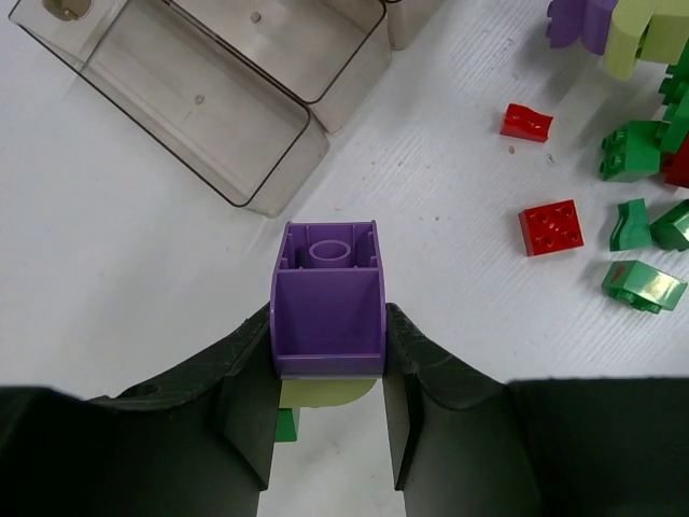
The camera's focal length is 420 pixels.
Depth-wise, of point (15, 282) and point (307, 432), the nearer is point (307, 432).
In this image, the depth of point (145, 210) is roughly 34cm.
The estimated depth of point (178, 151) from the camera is 34cm.
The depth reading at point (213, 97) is 34cm.
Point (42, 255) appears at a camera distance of 36cm.
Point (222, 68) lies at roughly 34cm from the camera.
